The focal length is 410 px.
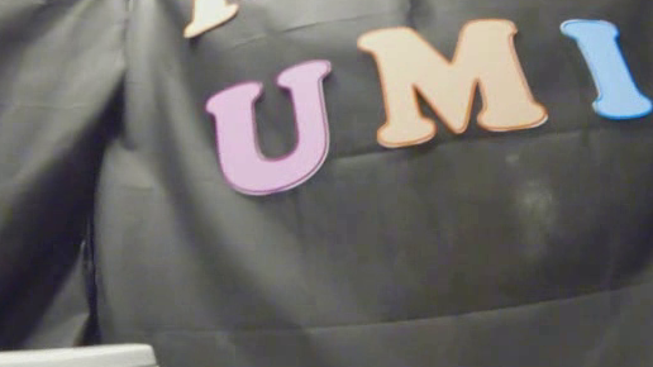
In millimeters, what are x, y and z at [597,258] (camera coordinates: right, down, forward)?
(505, 145, 644)

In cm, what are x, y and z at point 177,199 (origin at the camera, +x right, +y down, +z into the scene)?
(-33.2, 3.0, 88.6)

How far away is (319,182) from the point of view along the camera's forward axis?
0.803 meters

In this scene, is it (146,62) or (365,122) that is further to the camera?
(146,62)

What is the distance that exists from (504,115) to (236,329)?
710 mm

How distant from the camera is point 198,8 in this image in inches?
40.37

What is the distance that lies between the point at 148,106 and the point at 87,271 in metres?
0.479

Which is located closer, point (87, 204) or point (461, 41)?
point (461, 41)

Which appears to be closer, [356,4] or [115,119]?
[356,4]

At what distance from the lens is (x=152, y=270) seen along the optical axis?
0.839 metres

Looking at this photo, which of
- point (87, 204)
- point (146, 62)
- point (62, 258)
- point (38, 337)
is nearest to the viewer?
point (38, 337)

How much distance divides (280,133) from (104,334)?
2.134 ft

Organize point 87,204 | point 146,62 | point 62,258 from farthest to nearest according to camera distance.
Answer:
point 146,62
point 87,204
point 62,258

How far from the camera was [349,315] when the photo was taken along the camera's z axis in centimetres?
72.3

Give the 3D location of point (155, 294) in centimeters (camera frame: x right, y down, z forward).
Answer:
(-38.2, 25.8, 82.1)

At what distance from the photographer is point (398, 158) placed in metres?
0.772

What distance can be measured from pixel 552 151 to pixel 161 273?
85.1cm

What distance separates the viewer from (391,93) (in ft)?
2.608

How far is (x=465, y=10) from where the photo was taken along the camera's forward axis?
0.826 meters

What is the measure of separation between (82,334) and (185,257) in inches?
12.73

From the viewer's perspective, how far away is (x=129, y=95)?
1001 mm

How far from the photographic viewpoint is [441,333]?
2.213ft

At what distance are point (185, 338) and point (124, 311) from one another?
17.0 cm
